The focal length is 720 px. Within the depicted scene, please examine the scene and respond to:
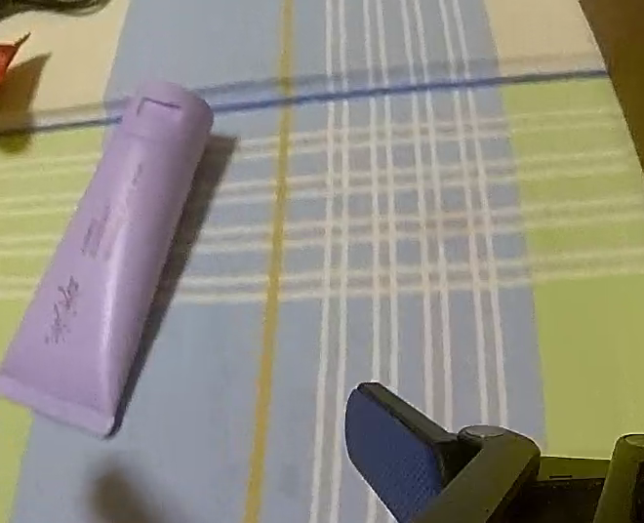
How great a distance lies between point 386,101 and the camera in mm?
239

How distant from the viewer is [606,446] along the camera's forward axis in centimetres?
17.4

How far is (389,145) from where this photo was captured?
0.23 m

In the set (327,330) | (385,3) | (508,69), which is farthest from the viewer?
(385,3)

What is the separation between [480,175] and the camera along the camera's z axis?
220 millimetres

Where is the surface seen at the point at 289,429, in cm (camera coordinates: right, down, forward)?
(-0.8, 4.4, 19.0)

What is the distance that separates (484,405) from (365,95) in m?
0.11

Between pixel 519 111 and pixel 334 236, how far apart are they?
7.4 cm

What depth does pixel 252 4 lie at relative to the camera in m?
0.27

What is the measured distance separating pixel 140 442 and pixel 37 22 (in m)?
0.20

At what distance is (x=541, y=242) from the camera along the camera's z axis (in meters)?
0.21

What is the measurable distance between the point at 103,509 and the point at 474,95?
17.1 cm

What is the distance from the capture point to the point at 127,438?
195 mm

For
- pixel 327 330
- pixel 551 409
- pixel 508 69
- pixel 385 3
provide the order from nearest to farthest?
pixel 551 409
pixel 327 330
pixel 508 69
pixel 385 3

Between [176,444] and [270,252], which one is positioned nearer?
[176,444]

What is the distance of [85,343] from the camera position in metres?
0.20

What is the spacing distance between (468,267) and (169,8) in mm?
164

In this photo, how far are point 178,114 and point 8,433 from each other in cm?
11.2

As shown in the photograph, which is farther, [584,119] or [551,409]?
[584,119]

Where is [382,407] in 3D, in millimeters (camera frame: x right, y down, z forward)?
(10, 24, 118)

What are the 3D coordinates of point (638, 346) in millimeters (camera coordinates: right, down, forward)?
(87, 23, 185)

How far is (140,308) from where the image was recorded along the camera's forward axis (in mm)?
205

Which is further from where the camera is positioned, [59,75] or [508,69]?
[59,75]
